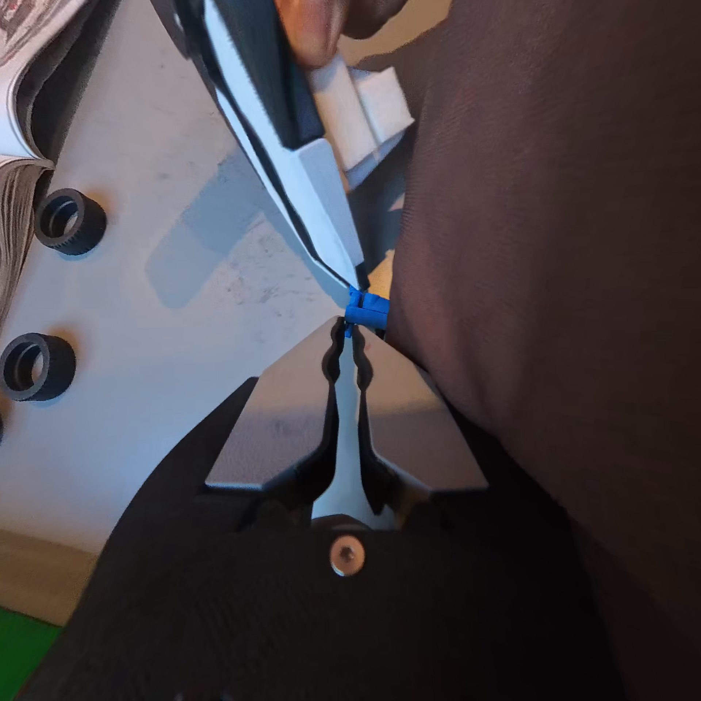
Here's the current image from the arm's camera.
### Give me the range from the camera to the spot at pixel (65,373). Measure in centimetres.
18.7

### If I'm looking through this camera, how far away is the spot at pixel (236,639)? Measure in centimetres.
4.1

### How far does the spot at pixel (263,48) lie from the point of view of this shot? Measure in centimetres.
7.9

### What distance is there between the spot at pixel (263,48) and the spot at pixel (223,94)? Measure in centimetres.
5.6

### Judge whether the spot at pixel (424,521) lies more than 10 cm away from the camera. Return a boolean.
false

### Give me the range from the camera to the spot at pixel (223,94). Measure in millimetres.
120

